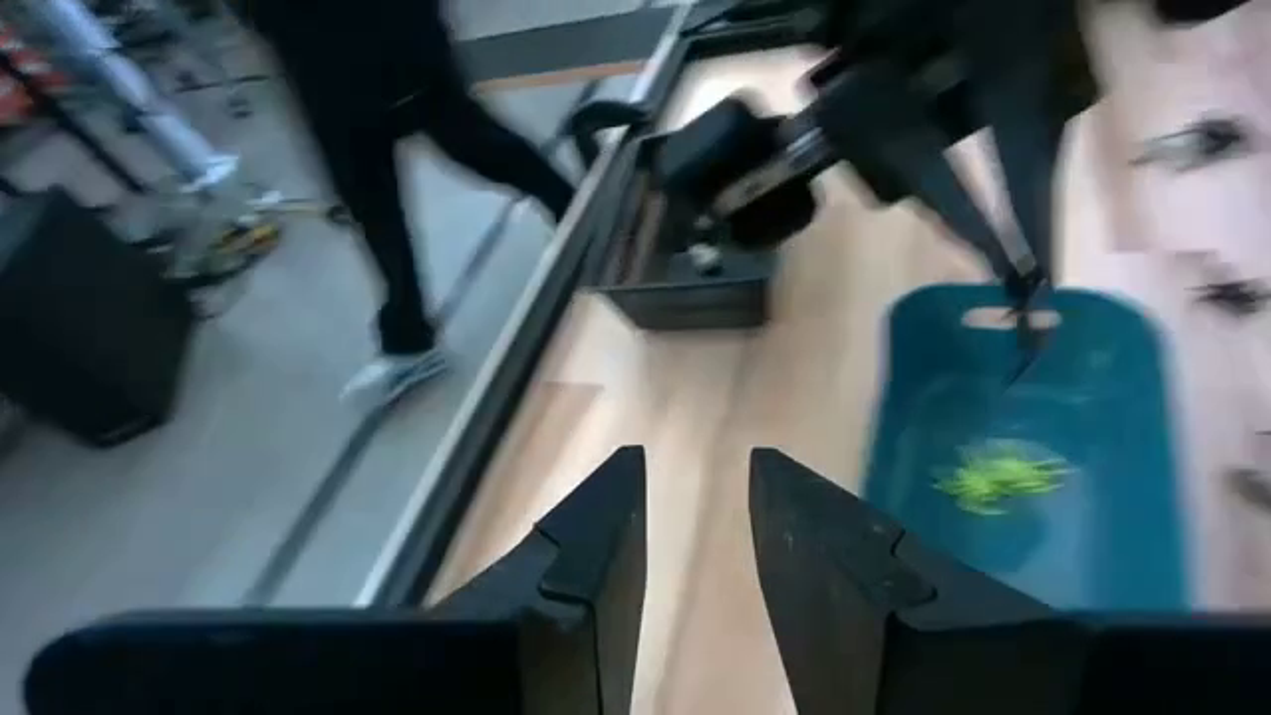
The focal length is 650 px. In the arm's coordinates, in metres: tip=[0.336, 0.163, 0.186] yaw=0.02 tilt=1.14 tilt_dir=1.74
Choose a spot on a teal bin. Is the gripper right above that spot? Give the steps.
Teal bin: at (1083, 543)
Where the gripper would land: below the picture
Error right in the picture ≈ 0.116 m
Error up in the picture ≈ 0.064 m
Picture right, in the arm's axes = (cos(yaw), sin(yaw)) = (cos(0.02), sin(0.02)) = (1.000, 0.020)
Picture up, in the arm's axes = (-sin(yaw), cos(yaw)) = (-0.020, 1.000)
Move = error right · picture right + error up · picture up = 0.116 · (1.000, 0.020) + 0.064 · (-0.020, 1.000) = (0.115, 0.066) m
Goal = tip + move = (0.336, 0.163) + (0.115, 0.066) = (0.451, 0.229) m
Distance to move = √(0.115² + 0.066²) = 0.133 m
Lined up (within 0.02 m)? 0.133 ≥ 0.02, so no
